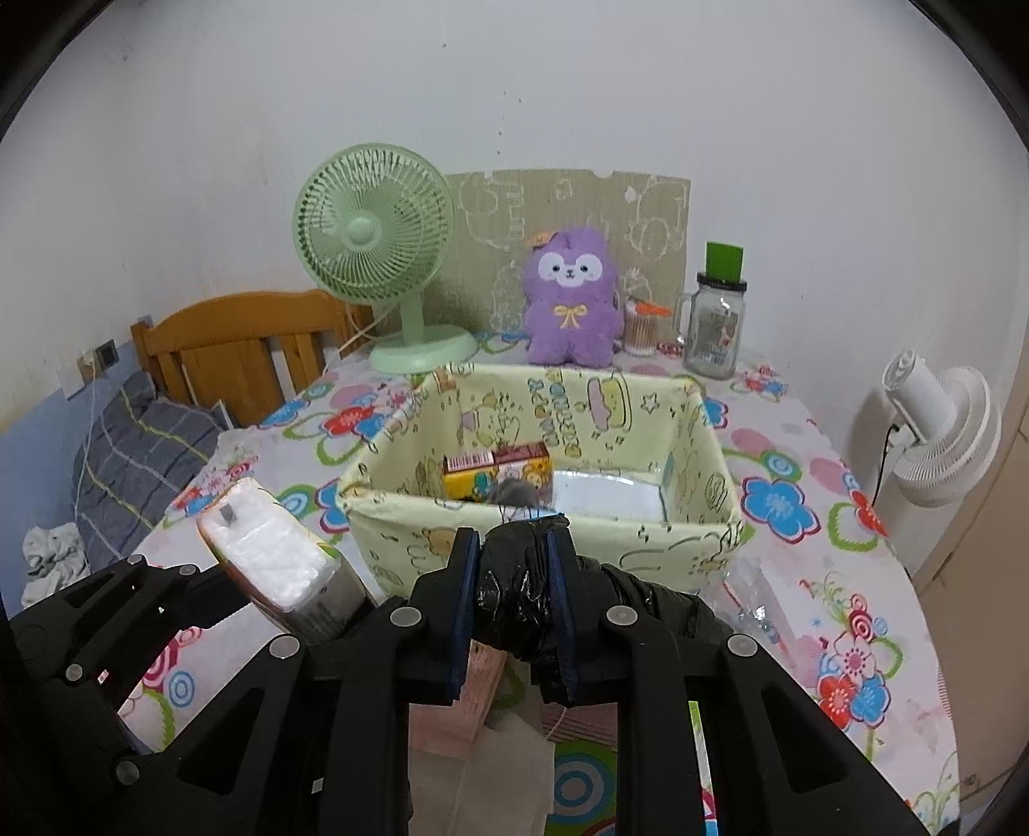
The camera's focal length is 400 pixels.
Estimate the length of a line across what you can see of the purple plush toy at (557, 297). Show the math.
Real size: about 12.2 cm
Endpoints: (527, 298), (614, 297)
Apparent size = sqrt((614 - 527)^2 + (298 - 297)^2) = 87 px
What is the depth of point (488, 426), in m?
0.316
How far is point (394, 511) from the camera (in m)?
0.172
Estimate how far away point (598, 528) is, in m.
0.156
